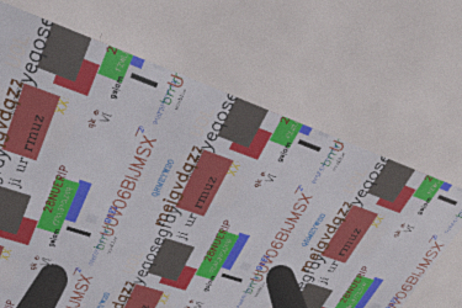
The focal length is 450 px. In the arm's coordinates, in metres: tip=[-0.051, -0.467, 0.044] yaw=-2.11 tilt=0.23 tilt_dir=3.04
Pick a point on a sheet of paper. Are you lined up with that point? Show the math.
Sheet of paper: at (125, 212)
Spot straight below the gripper: (161, 151)
Offset right in the image ≈ -0.019 m
Offset up in the image ≈ -0.034 m
Image right, in the arm's axes = (cos(yaw), sin(yaw)) = (cos(-2.11), sin(-2.11)) = (-0.513, -0.858)
Image up, in the arm's axes = (-sin(yaw), cos(yaw)) = (0.858, -0.513)
Move = offset right * image right + offset up * image up = -0.019 * (-0.513, -0.858) + (-0.034) * (0.858, -0.513) = (-0.019, 0.034) m
Target = tip + move = (-0.051, -0.467) + (-0.019, 0.034) = (-0.070, -0.433) m
Distance to move = sqrt((-0.019)^2 + 0.034^2) = 0.039 m
Lined up (within 0.02 m)? 0.039 >= 0.02, so no
